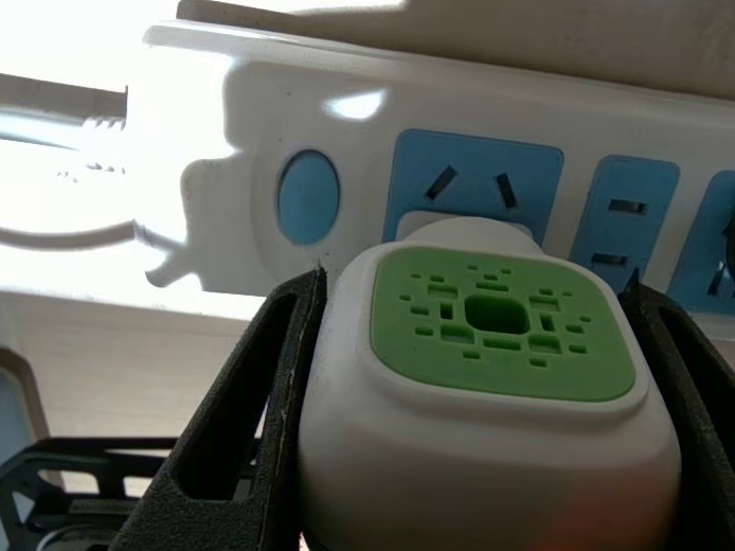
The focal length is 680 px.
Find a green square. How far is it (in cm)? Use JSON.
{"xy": [490, 323], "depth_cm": 9.3}
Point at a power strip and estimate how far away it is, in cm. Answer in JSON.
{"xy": [307, 138], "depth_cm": 15.1}
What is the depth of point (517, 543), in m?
0.077
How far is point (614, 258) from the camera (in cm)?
16.8
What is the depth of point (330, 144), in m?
0.153
